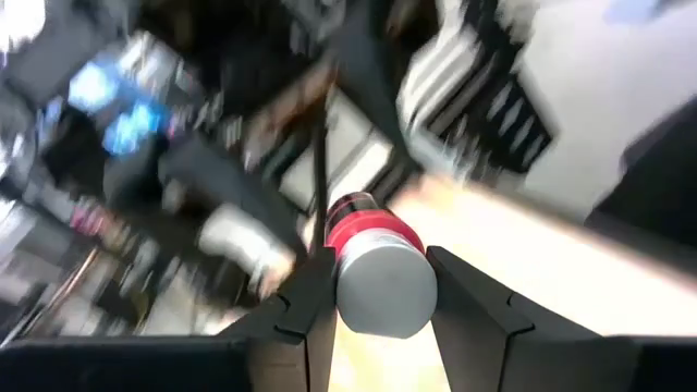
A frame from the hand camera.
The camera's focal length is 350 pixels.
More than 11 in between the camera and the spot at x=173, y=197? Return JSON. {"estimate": false}
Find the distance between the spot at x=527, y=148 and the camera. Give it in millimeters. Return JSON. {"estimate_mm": 635}
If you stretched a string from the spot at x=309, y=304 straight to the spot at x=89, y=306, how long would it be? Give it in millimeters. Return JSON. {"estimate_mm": 5025}
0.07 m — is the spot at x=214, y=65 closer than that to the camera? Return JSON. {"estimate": false}
